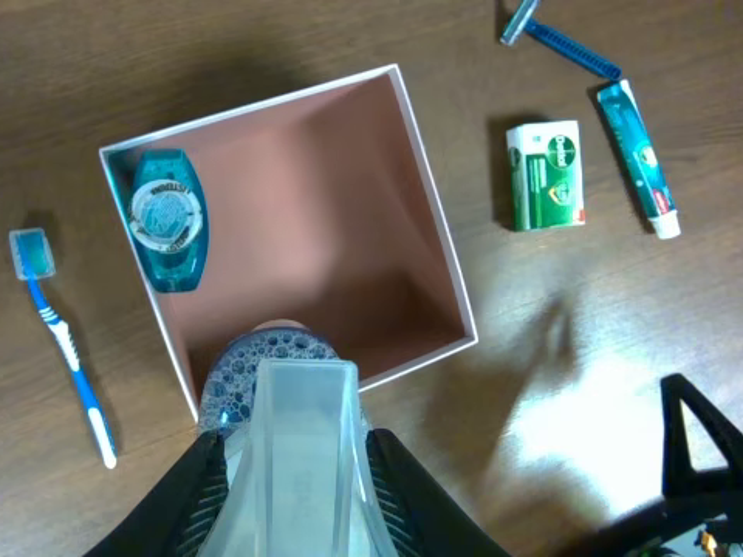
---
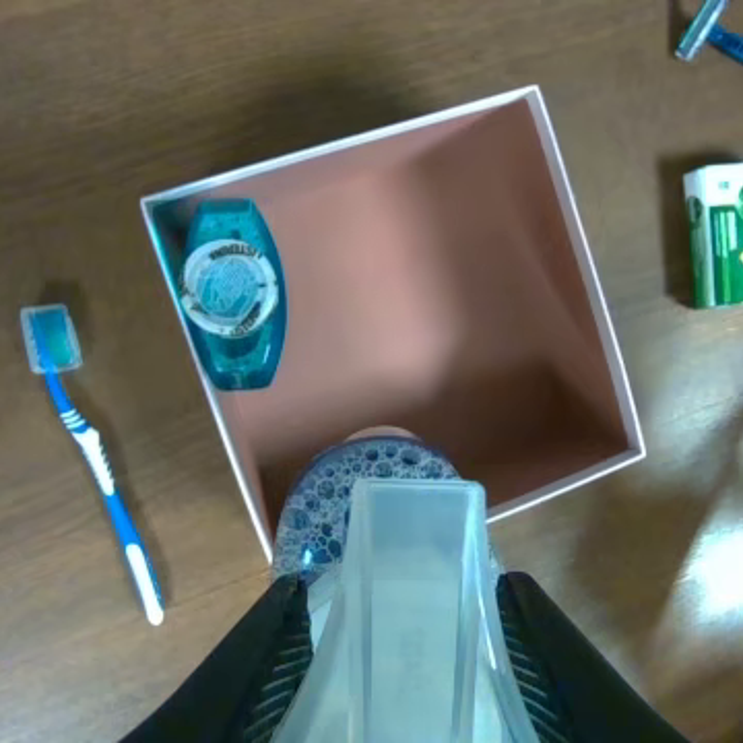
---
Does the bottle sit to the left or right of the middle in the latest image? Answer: left
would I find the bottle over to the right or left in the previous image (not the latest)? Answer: left
